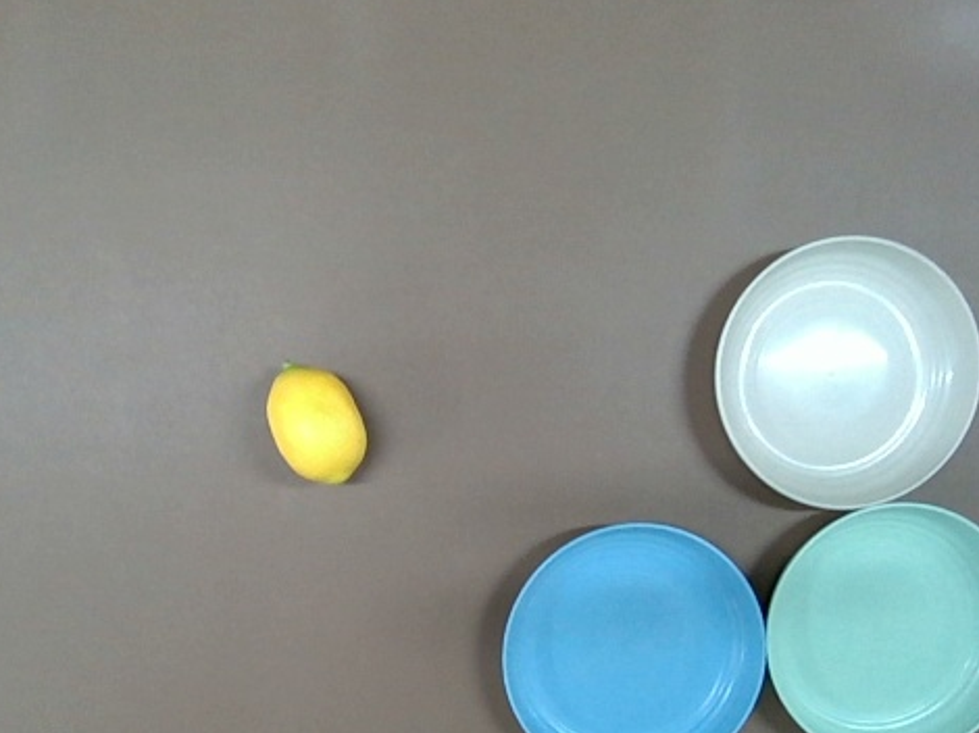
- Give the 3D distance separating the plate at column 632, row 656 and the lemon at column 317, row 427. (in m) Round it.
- 0.30 metres
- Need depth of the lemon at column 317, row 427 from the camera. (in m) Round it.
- 0.55 metres
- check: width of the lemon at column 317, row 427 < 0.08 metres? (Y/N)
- Y
